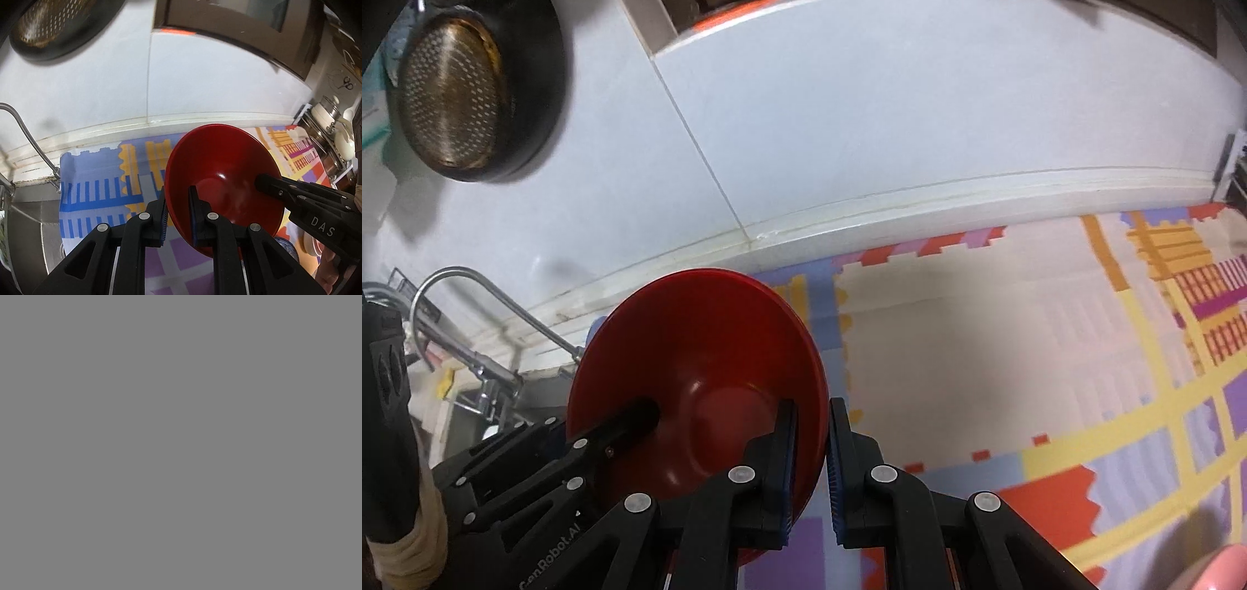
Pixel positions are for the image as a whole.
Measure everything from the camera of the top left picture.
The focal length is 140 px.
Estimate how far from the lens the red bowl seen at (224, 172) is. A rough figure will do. 142 mm
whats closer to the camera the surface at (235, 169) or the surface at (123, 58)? the surface at (235, 169)
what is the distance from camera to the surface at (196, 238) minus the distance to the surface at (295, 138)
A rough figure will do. -398 mm
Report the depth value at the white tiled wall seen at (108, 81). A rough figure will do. 193 mm
